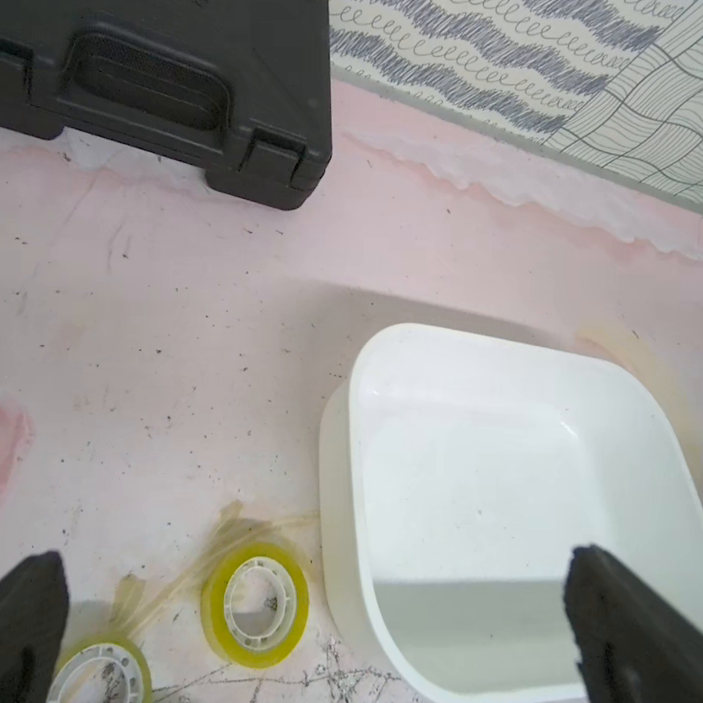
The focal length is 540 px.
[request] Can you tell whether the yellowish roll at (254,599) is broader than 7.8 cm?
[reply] no
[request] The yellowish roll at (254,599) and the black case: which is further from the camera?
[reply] the black case
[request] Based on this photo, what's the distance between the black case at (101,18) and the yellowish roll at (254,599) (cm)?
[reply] 30.6 cm
